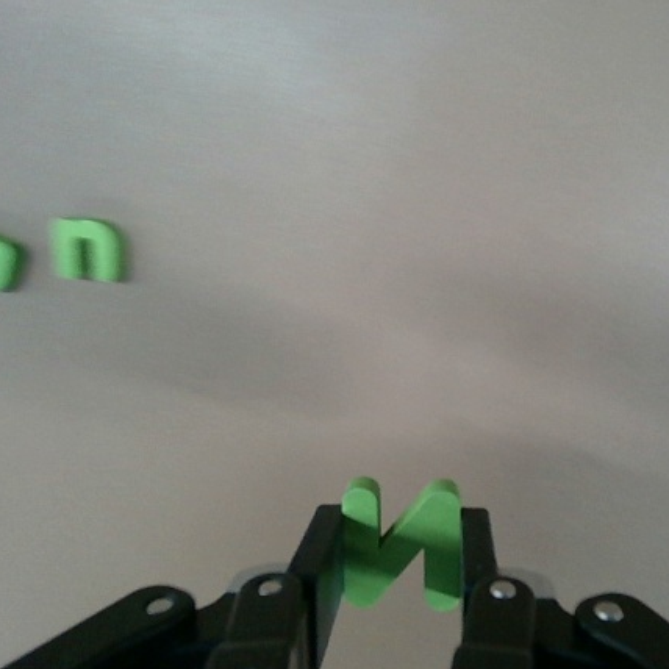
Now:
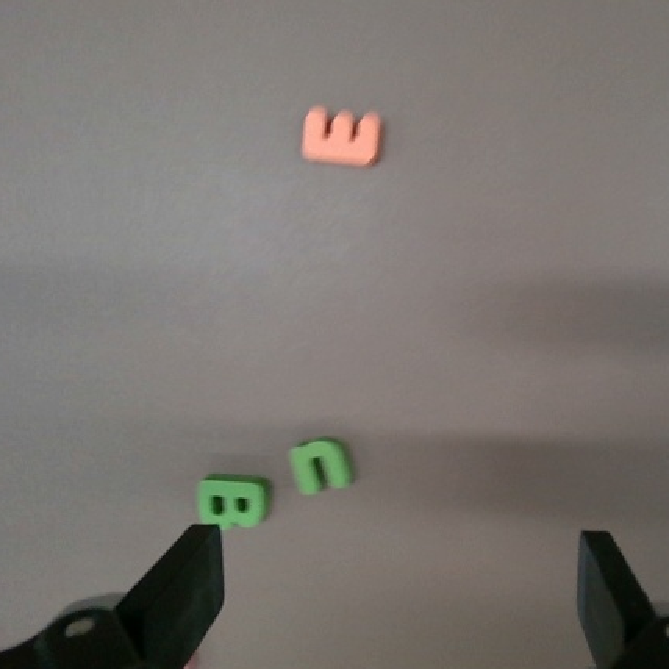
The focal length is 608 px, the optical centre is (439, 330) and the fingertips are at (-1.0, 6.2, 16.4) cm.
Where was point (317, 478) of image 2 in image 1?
[79, 264]
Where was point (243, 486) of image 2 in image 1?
out of view
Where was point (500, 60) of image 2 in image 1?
out of view
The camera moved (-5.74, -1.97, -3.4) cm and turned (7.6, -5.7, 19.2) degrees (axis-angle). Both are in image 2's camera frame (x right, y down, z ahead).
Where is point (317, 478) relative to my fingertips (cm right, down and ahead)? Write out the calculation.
Same point in image 1: (79, 264)
Lens distortion: small
Without the rotation = (79, 264) rotated by (-7.6, 5.7, -19.2) degrees = (165, 452)
Shift in x = 165 - 317 = -152 px
Pixels from centre = 165 - 439 = -274 px
Depth = (focal length * move right - pixels from centre * move ahead) / shift = (608 * (-5.74) - (-274) * (-3.4)) / (-152) = (-3489.92 - 931.6) / (-152) = -4421.52 / (-152) = 29.1 cm
Right of the camera = (x - centre x) * depth / focal length = (317 - 439) * 29.1 / 608 = -5.8 cm
Down from the camera = (y - centre y) * depth / focal length = (478 - 330) * 29.1 / 608 = 7.1 cm
From the fingertips = (right, down, depth) - fingertips = (-5.8, 7.1, 29.1) - (-1.0, 6.2, 16.4) = (-4.8, 0.9, 12.7) cm
Between the fingers? no
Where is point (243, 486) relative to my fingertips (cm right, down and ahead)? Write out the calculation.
Same point in image 1: out of view, so can't triangulate
Depth ~ 28.3 cm
Right of the camera = (x - centre x) * depth / focal length = (243 - 439) * 28.3 / 608 = -9.1 cm
Down from the camera = (y - centre y) * depth / focal length = (486 - 330) * 28.3 / 608 = 7.3 cm
From the fingertips = (right, down, depth) - fingertips = (-9.1, 7.3, 28.3) - (-1.0, 6.2, 16.4) = (-8.1, 1.1, 11.9) cm
Between the fingers? no
